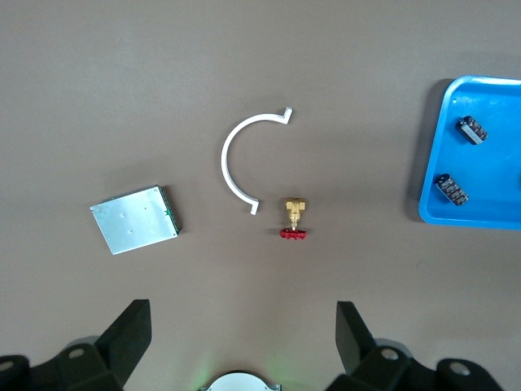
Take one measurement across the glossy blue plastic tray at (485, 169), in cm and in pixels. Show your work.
Real size: about 26.4 cm
Opposite edges: (469, 225), (479, 77)
Size in the image = sqrt((479 - 469)^2 + (225 - 77)^2) = 148 px
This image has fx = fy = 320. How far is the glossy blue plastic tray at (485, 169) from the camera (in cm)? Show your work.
Distance = focal length * real size / size in the image = 320 * 26.4 / 148 = 57.1 cm
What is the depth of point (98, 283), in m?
0.638
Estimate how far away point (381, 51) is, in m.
0.529
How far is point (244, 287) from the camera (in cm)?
64.9
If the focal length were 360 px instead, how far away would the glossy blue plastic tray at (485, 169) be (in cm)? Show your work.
Distance = focal length * real size / size in the image = 360 * 26.4 / 148 = 64.2 cm
